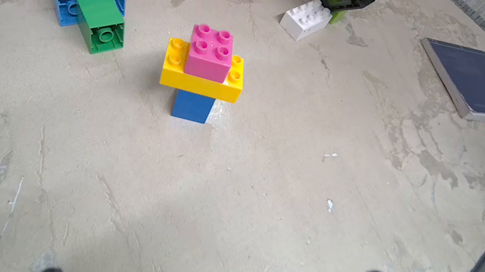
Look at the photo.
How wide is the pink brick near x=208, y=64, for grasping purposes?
3.0 cm

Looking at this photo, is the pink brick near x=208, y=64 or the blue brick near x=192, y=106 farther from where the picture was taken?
The blue brick

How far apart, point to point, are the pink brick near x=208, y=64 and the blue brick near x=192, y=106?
5.4 cm

